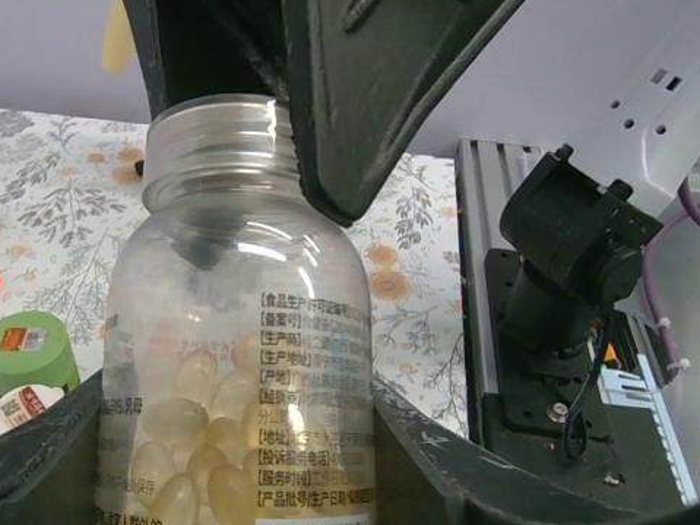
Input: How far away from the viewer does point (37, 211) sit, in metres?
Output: 0.593 m
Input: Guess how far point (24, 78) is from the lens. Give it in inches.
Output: 29.7 in
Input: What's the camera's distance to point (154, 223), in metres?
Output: 0.107 m
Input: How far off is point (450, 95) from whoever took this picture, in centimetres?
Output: 75.9 cm
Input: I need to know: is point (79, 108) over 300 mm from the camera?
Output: Yes
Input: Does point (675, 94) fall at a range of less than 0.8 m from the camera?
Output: Yes
